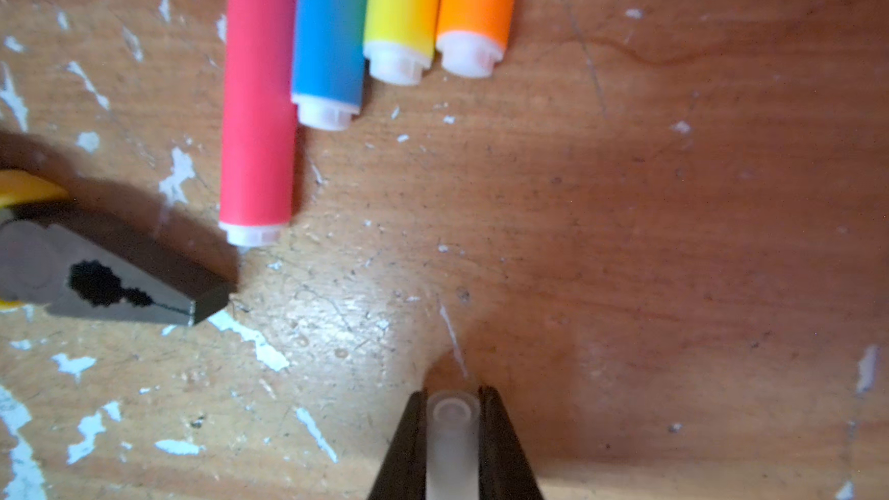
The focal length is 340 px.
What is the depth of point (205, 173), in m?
0.09
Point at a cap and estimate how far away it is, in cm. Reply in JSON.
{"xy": [470, 53], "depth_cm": 7.3}
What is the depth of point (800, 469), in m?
0.09
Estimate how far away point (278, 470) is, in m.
0.11
